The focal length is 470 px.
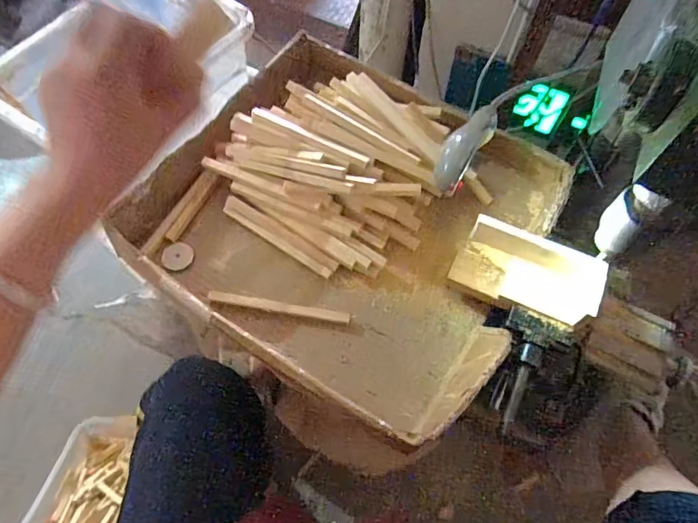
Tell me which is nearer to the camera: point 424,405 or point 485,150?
point 424,405

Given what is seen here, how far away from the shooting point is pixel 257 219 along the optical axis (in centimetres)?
57.6

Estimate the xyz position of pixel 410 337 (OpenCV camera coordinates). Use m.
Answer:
(0.069, 0.085, 0.534)

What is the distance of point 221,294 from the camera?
0.536 metres

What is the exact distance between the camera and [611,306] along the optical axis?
1.917 feet

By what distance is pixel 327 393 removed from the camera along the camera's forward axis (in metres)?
0.462

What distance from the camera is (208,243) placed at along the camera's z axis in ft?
1.891

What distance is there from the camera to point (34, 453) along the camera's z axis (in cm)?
105.0

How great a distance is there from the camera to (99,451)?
2.983ft

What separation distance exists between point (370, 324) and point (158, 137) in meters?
0.297

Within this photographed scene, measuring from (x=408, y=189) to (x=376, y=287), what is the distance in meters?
0.120

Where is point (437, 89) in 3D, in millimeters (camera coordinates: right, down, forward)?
(180, -349, 964)

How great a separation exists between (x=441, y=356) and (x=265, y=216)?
26.4 centimetres

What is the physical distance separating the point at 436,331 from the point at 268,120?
0.319 m

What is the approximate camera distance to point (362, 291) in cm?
55.2

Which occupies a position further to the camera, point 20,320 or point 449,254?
point 449,254

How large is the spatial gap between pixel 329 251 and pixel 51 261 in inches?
11.44

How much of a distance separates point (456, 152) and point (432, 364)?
229 mm

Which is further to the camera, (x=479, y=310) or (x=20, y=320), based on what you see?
(x=479, y=310)

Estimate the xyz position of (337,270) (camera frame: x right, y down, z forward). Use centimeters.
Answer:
(-1.3, 1.1, 55.4)

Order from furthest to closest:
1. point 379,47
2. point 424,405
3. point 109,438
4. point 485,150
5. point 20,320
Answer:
point 379,47, point 109,438, point 485,150, point 424,405, point 20,320

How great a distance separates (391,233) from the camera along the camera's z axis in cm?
57.7

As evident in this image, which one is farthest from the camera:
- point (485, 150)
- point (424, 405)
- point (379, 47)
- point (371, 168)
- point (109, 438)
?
point (379, 47)
